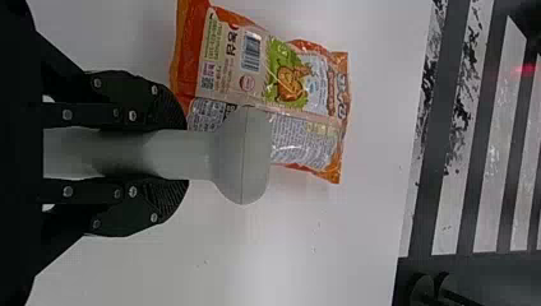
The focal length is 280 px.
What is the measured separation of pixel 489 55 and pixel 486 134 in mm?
703

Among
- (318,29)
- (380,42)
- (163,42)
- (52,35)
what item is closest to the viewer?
(52,35)

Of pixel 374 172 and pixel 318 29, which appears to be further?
pixel 374 172

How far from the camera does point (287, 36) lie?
35.9 centimetres

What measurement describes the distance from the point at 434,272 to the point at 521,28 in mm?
2626

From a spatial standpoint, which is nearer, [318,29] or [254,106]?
[254,106]

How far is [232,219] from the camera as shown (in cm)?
32.8

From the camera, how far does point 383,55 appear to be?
1.518 feet

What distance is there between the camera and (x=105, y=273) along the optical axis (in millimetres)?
258

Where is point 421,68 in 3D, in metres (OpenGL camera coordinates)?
(0.277, 0.158, -0.519)

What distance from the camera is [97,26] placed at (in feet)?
0.799

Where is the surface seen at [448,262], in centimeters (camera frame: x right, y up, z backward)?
(141.9, -90.3, -224.5)

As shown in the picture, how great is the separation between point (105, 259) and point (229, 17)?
0.253 meters

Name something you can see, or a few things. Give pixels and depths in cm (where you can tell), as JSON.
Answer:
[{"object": "scanner", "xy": [246, 156]}, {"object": "bag", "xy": [290, 82], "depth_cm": 27.8}]

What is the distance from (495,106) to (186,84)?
320.0 cm

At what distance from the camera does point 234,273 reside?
33.3cm

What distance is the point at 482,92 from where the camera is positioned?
2417mm

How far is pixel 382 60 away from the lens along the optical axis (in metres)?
0.462
